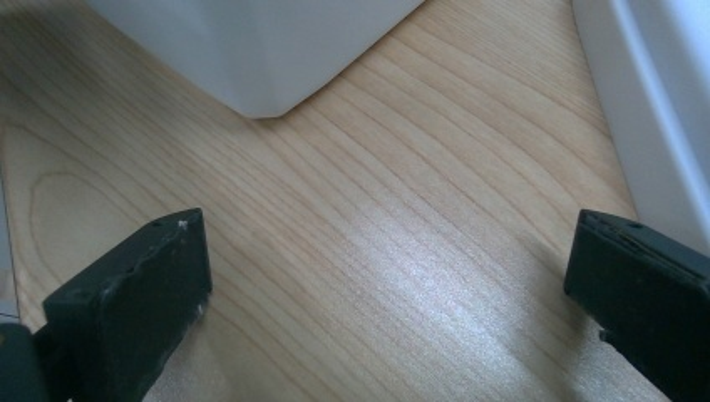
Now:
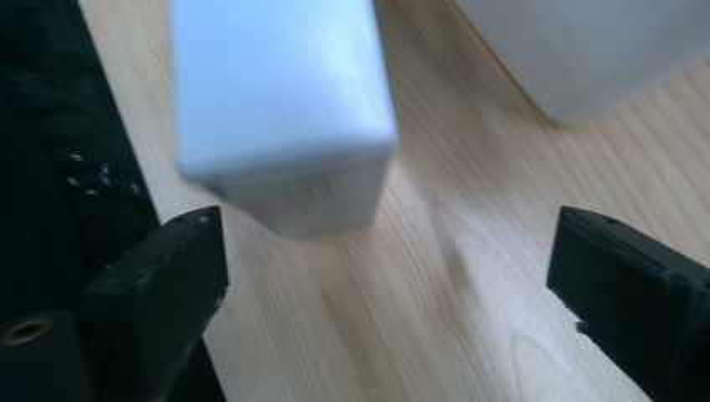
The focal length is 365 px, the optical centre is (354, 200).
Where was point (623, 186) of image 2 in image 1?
[365, 169]
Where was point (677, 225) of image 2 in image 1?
[441, 194]
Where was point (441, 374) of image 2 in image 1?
out of view
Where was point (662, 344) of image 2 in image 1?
on the gripper
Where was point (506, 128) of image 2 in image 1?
[210, 145]
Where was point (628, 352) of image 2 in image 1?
on the gripper
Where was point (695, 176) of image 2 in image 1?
[444, 134]
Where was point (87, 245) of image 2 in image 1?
out of view
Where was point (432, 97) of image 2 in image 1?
[113, 138]
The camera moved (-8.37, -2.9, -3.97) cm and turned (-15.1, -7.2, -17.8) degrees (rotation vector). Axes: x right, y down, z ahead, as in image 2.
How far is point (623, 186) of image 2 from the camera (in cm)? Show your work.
Match in image 1: (365, 169)
Lens distortion: small
Corrected for the turn = (365, 169) rotated by (15.1, 7.2, 17.8) degrees = (438, 81)
Parallax in x = 438 - 623 = -185 px
Pixels from centre = 438 - 354 = 84 px
Depth = (focal length * move right - pixels from centre * move ahead) / parallax = (365 * (-8.37) - 84 * (-3.97)) / (-185) = (-3055.05 - (-333.48)) / (-185) = -2721.57 / (-185) = 14.7 cm
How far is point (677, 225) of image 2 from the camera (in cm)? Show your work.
Match in image 1: (441, 194)
Lens distortion: small
Corrected for the turn = (441, 194) rotated by (15.1, 7.2, 17.8) degrees = (507, 131)
Parallax in x = 507 - 677 = -170 px
Pixels from centre = 507 - 354 = 153 px
Depth = (focal length * move right - pixels from centre * move ahead) / parallax = (365 * (-8.37) - 153 * (-3.97)) / (-170) = (-3055.05 - (-607.41)) / (-170) = -2447.64 / (-170) = 14.4 cm
